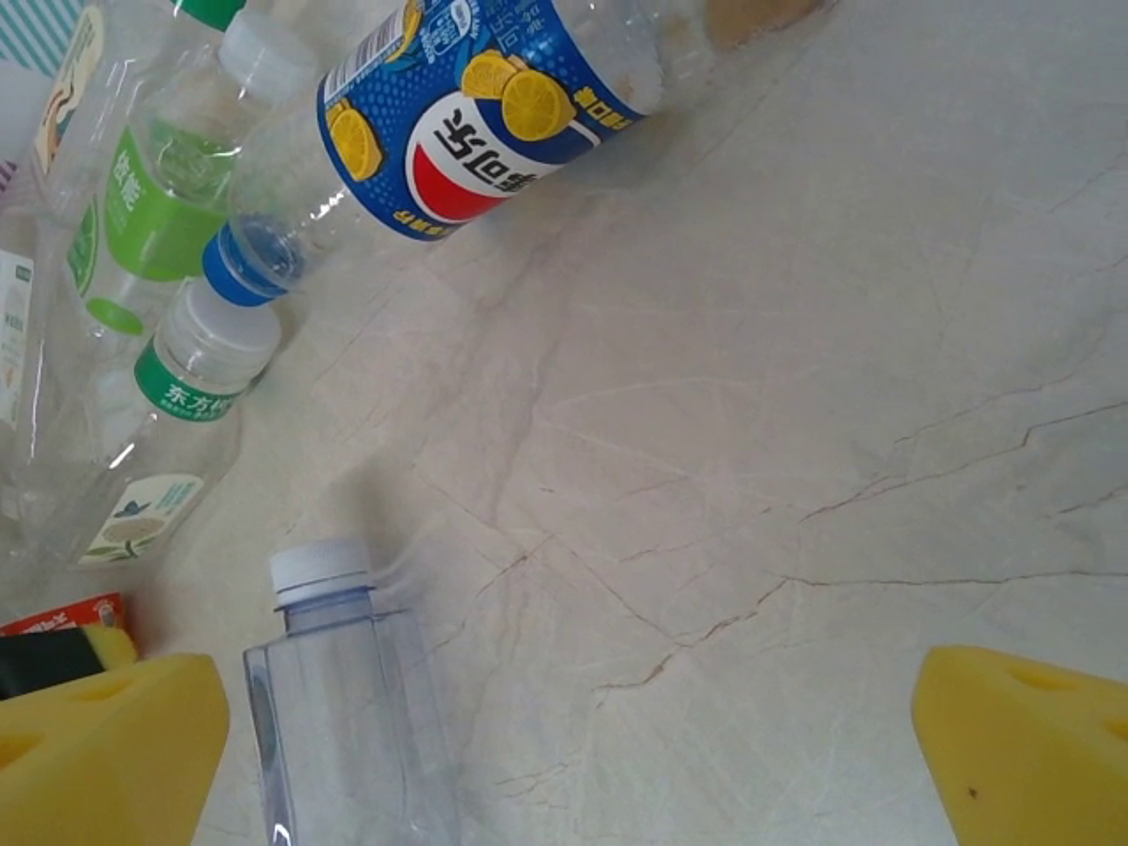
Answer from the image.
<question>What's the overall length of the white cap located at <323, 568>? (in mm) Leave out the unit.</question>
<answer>32</answer>
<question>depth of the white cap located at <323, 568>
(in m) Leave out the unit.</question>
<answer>0.222</answer>
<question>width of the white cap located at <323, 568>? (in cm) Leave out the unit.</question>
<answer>1.8</answer>
